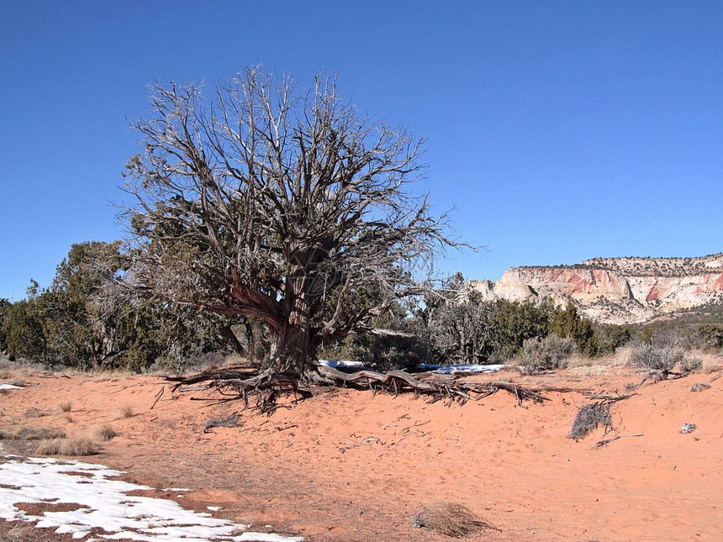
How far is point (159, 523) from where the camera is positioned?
553 centimetres

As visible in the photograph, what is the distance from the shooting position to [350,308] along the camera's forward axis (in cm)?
1502

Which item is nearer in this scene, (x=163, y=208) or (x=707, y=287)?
(x=163, y=208)

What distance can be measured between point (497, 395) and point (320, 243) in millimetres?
5644

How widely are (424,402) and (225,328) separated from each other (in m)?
10.0

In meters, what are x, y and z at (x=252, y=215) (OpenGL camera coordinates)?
(-2.50, 1.27, -13.17)

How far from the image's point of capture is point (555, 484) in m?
8.02

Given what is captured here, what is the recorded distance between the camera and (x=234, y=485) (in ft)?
26.7

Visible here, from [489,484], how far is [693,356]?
9640mm

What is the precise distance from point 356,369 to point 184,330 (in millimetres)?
7051

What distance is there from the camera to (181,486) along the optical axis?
760 centimetres

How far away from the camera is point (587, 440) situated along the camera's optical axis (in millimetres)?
9875

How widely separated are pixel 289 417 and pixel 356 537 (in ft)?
24.4

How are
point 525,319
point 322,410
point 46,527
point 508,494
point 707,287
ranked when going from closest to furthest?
point 46,527 → point 508,494 → point 322,410 → point 525,319 → point 707,287

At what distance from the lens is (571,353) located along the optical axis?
67.3ft

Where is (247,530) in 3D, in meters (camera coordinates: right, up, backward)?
(-1.11, -2.52, -5.58)

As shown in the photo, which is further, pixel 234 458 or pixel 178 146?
pixel 178 146

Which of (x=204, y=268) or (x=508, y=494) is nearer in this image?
(x=508, y=494)

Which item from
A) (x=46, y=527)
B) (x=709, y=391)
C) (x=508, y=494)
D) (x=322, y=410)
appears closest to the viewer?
(x=46, y=527)

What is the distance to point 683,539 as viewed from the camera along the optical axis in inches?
212

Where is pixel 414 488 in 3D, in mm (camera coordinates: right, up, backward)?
(781, -3187, -8406)

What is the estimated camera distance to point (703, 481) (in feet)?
23.7

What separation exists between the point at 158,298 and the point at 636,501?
11370 millimetres
